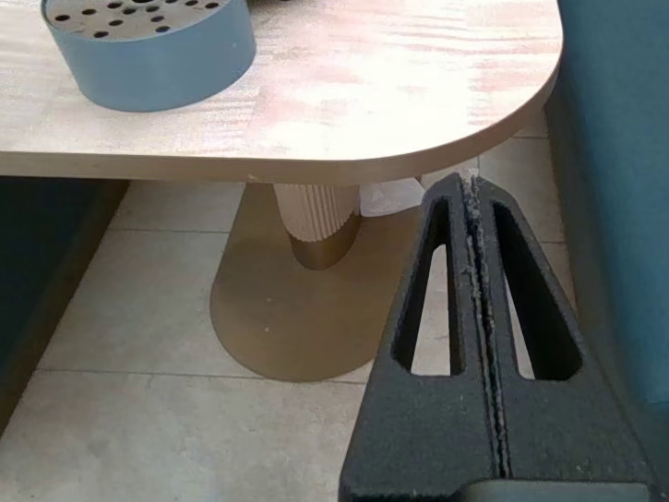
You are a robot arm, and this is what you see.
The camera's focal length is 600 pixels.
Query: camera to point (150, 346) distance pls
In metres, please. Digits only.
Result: 1.136
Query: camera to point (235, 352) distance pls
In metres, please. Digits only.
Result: 1.111
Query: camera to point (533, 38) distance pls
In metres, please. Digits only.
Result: 0.389
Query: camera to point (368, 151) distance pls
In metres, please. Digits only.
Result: 0.335
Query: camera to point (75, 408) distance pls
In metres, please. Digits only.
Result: 1.078
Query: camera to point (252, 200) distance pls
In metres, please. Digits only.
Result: 1.341
